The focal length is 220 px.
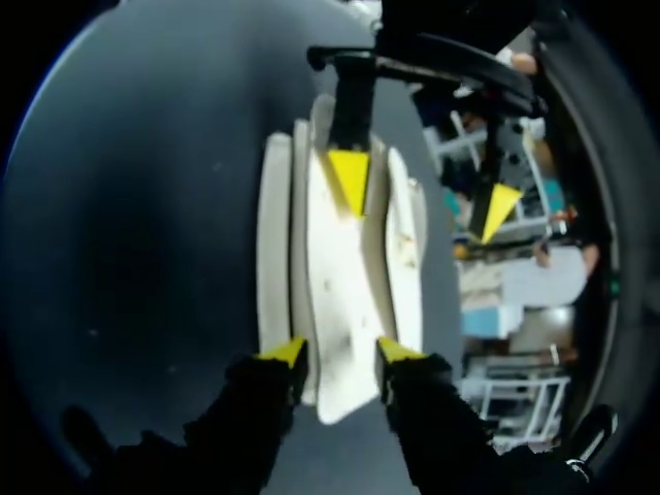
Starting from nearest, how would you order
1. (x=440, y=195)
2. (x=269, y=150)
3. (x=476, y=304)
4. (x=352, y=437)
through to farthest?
(x=269, y=150) < (x=352, y=437) < (x=440, y=195) < (x=476, y=304)

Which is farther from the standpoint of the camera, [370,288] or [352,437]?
[352,437]

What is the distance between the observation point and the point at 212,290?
11.5cm

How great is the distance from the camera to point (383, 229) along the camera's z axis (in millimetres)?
154

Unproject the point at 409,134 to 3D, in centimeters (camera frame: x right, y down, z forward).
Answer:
(14.1, -24.4, 37.6)

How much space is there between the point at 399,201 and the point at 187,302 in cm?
17.2

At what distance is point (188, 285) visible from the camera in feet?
0.342

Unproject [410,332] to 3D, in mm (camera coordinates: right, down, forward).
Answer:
(61, 65, 173)

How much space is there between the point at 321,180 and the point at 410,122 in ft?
1.386

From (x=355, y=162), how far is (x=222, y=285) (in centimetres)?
10.4

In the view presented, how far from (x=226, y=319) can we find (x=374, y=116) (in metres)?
0.330

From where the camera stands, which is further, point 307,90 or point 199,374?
point 307,90

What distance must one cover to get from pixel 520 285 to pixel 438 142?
7.354 feet

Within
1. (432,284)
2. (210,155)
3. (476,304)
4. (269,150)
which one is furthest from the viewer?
(476,304)

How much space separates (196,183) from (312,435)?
213 millimetres

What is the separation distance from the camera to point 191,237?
108 mm

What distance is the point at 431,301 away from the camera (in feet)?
1.060

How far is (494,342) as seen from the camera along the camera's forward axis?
259.6 cm

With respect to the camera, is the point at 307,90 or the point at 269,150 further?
the point at 307,90

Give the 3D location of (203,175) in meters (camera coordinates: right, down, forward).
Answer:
(-0.088, -0.052, 0.116)

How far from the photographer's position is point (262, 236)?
132mm

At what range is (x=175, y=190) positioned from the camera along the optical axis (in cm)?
10.2

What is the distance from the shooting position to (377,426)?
0.652ft
